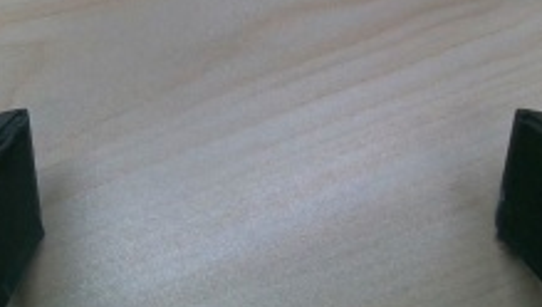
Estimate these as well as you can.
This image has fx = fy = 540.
- Guess how far the surface at (441, 258) is from the lens. Measure in millimeters. Answer in JSON.
- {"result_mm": 102}
- Give an estimate of the distance between the surface at (431, 11) and the surface at (340, 65). Measure in millimeters. Answer in JSON.
- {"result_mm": 27}
- From where this photo was taken, how far away is the surface at (431, 11)? Measure in millimeters. Answer in JSON.
- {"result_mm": 124}
